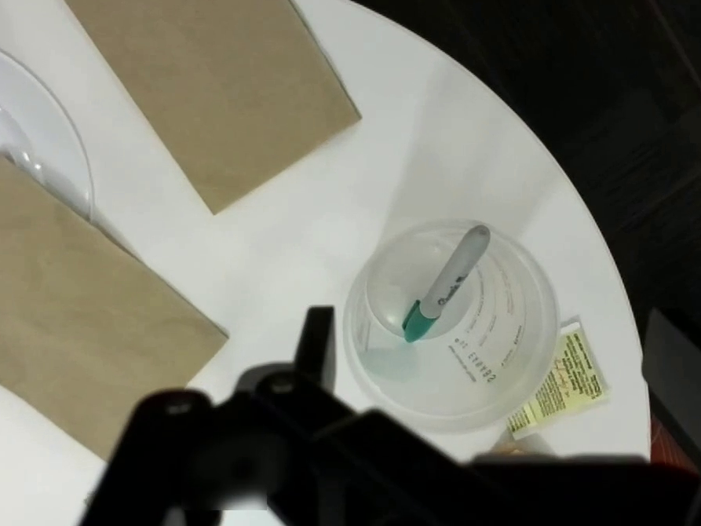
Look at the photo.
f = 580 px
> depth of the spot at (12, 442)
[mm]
351 mm
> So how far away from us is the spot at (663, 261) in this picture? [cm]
112.4 cm
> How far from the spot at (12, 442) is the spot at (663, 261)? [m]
1.136 m
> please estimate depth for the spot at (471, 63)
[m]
1.057 m
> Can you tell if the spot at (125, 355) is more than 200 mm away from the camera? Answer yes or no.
yes
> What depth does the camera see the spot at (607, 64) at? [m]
1.066 m
